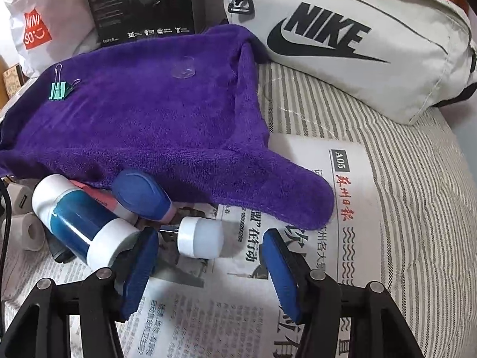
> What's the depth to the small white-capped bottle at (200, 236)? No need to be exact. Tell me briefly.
The small white-capped bottle at (200, 236) appears at a camera distance of 0.11 meters.
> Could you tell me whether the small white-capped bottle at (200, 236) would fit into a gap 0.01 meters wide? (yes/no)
no
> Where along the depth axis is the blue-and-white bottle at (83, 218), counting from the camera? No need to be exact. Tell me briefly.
The distance from the camera to the blue-and-white bottle at (83, 218) is 0.10 meters.
